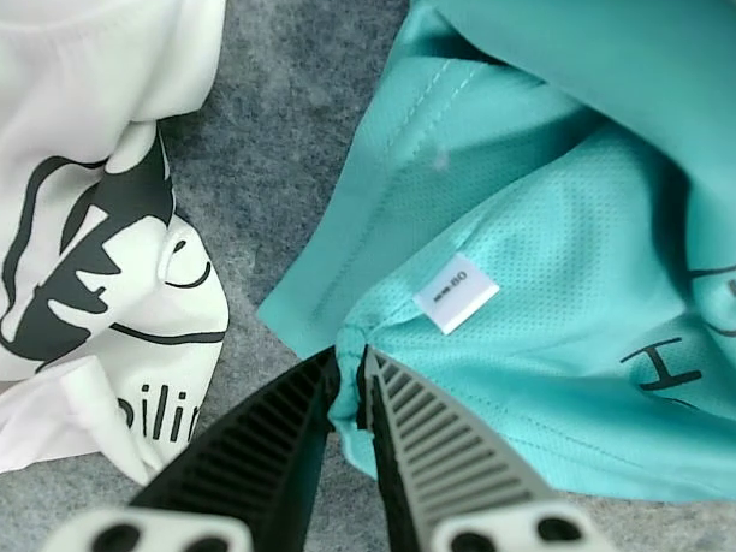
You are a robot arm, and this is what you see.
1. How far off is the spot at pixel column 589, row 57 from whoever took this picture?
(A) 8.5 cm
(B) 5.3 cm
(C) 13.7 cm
C
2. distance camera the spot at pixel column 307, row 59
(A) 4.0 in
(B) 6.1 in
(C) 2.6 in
B
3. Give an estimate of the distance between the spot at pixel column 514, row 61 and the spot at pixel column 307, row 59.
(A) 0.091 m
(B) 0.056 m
B
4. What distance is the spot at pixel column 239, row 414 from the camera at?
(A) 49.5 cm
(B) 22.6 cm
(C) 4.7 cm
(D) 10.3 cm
D
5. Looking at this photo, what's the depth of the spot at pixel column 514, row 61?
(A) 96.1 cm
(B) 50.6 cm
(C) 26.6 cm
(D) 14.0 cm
D
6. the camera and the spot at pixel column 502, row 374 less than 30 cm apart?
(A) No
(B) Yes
B
